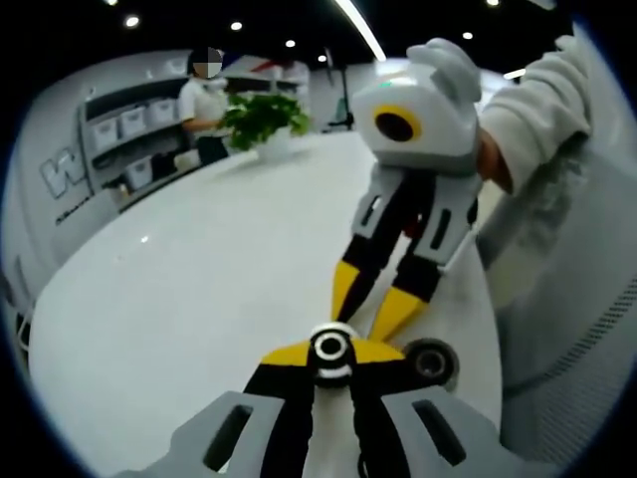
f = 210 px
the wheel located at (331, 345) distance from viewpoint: 12cm.
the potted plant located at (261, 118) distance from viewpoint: 62cm.
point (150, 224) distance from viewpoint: 40cm.
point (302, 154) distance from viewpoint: 81cm.
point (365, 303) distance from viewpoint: 17cm.
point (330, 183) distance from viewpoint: 44cm.
